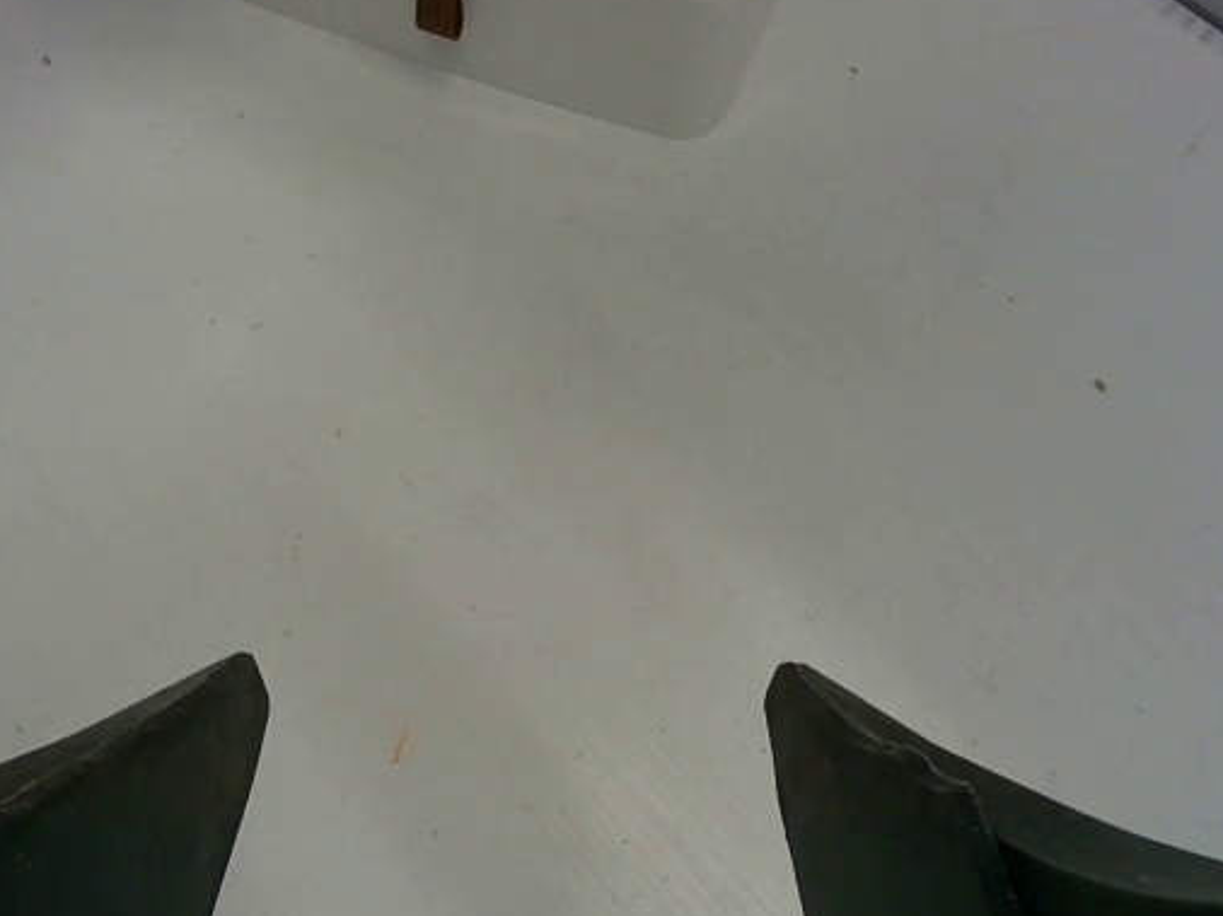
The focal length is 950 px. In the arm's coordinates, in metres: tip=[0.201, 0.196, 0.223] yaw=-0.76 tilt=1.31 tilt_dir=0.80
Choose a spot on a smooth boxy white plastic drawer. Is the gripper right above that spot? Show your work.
Smooth boxy white plastic drawer: pixel (653, 56)
Going straight down, the gripper lands at: (516, 859)
Gap right in the picture ~ 0.055 m
Gap up in the picture ~ 0.344 m
Picture right, in the arm's axes = (cos(yaw), sin(yaw)) = (cos(-0.76), sin(-0.76)) = (0.725, -0.689)
Picture up, in the arm's axes = (-sin(yaw), cos(yaw)) = (0.689, 0.725)
Move = gap right * picture right + gap up * picture up = 0.055 * (0.725, -0.689) + 0.344 * (0.689, 0.725) = (0.277, 0.212) m
Target = tip + move = (0.201, 0.196) + (0.277, 0.212) = (0.478, 0.408) m
Length of the move = sqrt(0.277**2 + 0.212**2) = 0.349 m
Lined up (within 0.02 m)? 0.349 >= 0.02, so no
